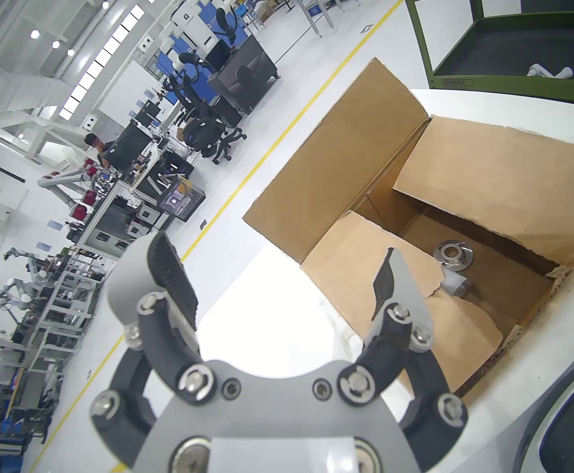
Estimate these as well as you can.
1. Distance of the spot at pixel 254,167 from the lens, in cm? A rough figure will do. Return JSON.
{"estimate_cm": 236}
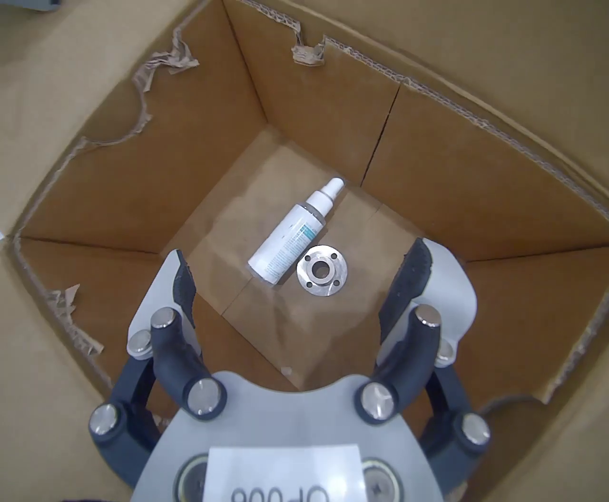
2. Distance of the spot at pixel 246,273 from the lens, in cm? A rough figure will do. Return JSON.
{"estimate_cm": 27}
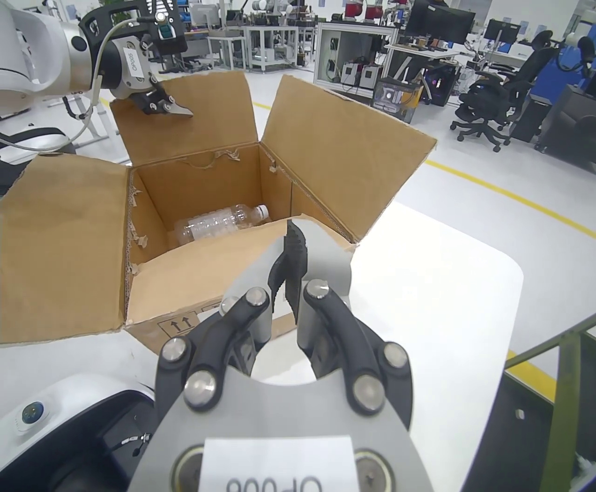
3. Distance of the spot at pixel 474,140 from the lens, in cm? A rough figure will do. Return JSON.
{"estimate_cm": 233}
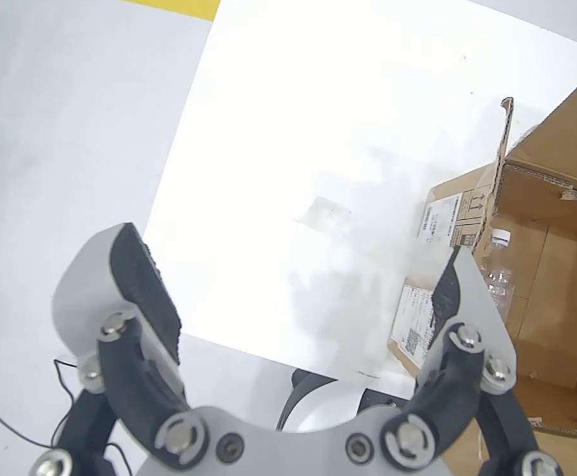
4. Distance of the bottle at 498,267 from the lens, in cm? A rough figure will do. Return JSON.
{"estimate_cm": 40}
